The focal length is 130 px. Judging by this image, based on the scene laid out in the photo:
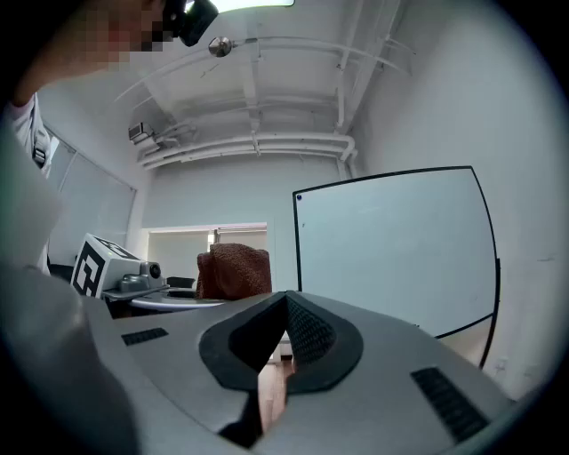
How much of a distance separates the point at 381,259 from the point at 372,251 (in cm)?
6.2

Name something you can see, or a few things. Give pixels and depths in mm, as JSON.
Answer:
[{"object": "cloth", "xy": [232, 270], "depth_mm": 113}, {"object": "whiteboard", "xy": [392, 239], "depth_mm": 548}]

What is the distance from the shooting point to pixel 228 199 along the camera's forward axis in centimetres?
179.0

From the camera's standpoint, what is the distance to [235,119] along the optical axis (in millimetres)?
1856

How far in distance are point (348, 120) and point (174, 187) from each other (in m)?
3.04

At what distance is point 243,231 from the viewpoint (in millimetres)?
1778

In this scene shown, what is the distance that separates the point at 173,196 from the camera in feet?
5.80

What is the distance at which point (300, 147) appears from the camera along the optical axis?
1684 mm

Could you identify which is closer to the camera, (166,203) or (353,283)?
(353,283)

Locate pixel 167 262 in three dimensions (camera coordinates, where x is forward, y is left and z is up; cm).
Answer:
(164.8, 185.2, -56.8)

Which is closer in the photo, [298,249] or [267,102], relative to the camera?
[298,249]

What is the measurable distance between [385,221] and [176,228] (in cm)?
240.6

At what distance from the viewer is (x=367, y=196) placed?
2.065 feet

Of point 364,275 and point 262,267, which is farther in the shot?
point 364,275

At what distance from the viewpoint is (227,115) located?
175.6 cm

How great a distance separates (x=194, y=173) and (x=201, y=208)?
0.66m

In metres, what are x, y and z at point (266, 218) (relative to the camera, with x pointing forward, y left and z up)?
(1.753, 0.268, 0.106)

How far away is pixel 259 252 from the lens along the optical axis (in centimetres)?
13.4
